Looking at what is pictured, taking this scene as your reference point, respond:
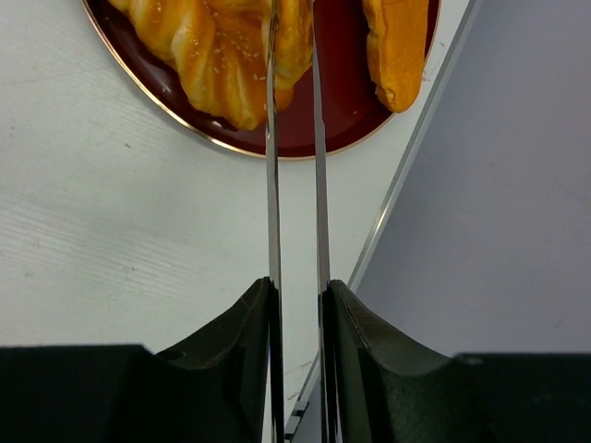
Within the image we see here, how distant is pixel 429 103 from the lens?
1.321 ft

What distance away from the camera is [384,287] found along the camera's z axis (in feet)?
1.31

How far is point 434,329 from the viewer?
33.5cm

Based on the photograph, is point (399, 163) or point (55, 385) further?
point (399, 163)

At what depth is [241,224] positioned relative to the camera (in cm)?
31.7

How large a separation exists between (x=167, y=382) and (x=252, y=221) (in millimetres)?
281

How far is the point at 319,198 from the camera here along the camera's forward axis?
33.8 centimetres

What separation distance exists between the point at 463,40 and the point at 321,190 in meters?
0.26

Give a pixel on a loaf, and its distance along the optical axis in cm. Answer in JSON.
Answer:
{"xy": [291, 37], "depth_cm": 18.8}

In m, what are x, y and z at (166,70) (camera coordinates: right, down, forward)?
(-0.097, -0.111, 0.256)

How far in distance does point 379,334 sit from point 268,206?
9.44 inches

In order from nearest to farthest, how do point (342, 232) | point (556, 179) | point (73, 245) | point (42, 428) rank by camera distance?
point (42, 428) → point (73, 245) → point (556, 179) → point (342, 232)

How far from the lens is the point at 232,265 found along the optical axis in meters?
0.32

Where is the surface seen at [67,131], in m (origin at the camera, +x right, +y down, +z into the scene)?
(-0.163, -0.066, 0.249)

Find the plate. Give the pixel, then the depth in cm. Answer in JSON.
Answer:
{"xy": [332, 101], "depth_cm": 32.5}

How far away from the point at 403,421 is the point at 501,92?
405 mm

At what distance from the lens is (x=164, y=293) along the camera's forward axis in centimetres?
29.9

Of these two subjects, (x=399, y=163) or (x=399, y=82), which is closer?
(x=399, y=82)

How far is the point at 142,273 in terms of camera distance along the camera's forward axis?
0.29m
